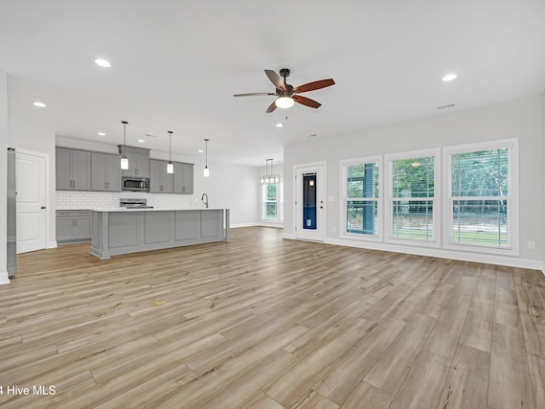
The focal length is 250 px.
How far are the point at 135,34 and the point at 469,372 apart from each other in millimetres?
4061

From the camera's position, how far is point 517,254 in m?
4.15

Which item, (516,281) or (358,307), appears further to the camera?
(516,281)

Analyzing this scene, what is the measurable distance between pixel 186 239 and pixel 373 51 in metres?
5.41

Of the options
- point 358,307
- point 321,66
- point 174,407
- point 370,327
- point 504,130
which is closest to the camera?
point 174,407

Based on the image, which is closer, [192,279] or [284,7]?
[284,7]

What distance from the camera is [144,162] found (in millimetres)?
7905

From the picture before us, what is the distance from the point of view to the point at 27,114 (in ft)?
16.6

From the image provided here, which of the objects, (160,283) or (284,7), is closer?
(284,7)

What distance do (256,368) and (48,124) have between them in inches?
273

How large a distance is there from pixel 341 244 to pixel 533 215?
3524 mm

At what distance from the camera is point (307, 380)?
1505 millimetres

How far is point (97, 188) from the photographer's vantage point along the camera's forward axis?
6.98 meters

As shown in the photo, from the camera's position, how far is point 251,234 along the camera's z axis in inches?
343

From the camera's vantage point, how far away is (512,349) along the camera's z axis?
185cm

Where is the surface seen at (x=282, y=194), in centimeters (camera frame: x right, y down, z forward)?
(44, -44, 1119)

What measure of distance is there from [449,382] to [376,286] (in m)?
1.73

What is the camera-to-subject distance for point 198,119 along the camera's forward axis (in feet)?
17.1

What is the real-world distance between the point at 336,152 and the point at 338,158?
16 centimetres

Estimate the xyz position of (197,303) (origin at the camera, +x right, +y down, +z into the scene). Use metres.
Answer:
(-0.80, 1.05, 2.68)

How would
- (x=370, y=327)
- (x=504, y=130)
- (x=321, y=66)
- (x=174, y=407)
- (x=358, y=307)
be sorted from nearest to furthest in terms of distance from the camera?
(x=174, y=407), (x=370, y=327), (x=358, y=307), (x=321, y=66), (x=504, y=130)

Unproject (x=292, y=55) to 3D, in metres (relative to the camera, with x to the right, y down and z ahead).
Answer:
(0.24, -1.76, 2.93)

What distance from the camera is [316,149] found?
22.5 ft
